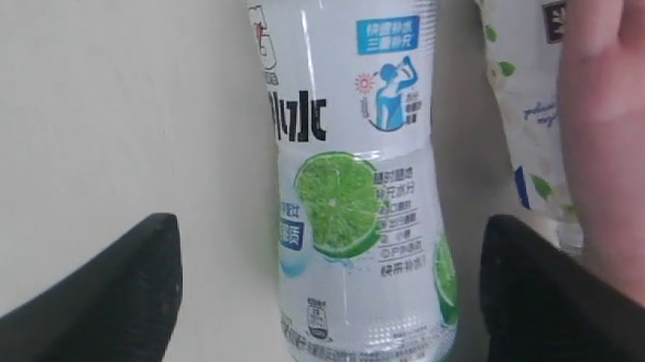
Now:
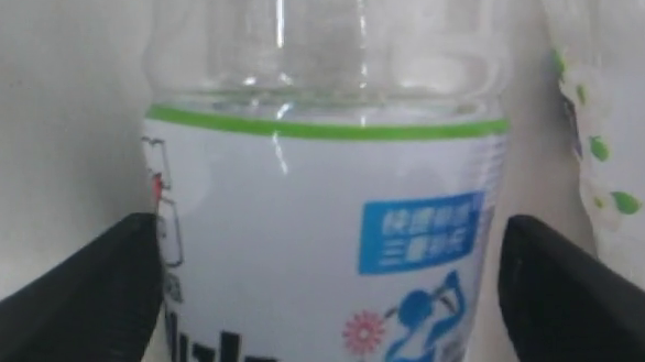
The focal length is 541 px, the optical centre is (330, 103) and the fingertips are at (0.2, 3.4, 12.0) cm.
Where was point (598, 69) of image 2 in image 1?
out of view
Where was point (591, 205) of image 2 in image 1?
[491, 77]
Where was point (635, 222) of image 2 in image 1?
[512, 81]
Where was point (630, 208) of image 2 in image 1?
[509, 72]
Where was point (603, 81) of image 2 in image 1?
out of view
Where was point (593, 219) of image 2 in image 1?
[493, 88]
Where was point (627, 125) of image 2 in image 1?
[506, 15]
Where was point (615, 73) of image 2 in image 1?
out of view
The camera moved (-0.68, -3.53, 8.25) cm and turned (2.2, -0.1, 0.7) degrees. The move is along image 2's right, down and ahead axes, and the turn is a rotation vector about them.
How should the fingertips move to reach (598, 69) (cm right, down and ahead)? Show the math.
Same point in image 1: out of view, so can't triangulate
Estimated depth ≈ 15.1 cm
Right of the camera = (x - centre x) × depth / focal length = (598 - 330) × 15.1 / 541 = 7.5 cm
Down from the camera = (y - centre y) × depth / focal length = (69 - 103) × 15.1 / 541 = -0.9 cm
From the fingertips = (right, down, depth) - fingertips = (7.5, -0.9, 15.1) - (0.2, 3.4, 12.0) = (7.3, -4.3, 3.1) cm
Between the fingers? no
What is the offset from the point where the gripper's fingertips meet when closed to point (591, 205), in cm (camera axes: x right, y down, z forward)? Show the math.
Same point in image 1: (491, 77)
Lens distortion: small
Without the rotation = (491, 77) rotated by (-2.2, 0.1, -0.7) degrees = (492, 96)
Parallax in y = 96 - 205 = -109 px
Pixels from centre = 96 - 103 = -7 px
Depth = (focal length × move down - pixels from centre × move ahead) / parallax = (541 × (-3.53) - (-7) × 8.25) / (-109) = (-1909.73 - (-57.75)) / (-109) = -1851.98 / (-109) = 17.0 cm
Right of the camera = (x - centre x) × depth / focal length = (591 - 330) × 17.0 / 541 = 8.2 cm
Down from the camera = (y - centre y) × depth / focal length = (205 - 103) × 17.0 / 541 = 3.2 cm
From the fingertips = (right, down, depth) - fingertips = (8.2, 3.2, 17.0) - (0.2, 3.4, 12.0) = (8.0, -0.2, 5.0) cm
Between the fingers? no
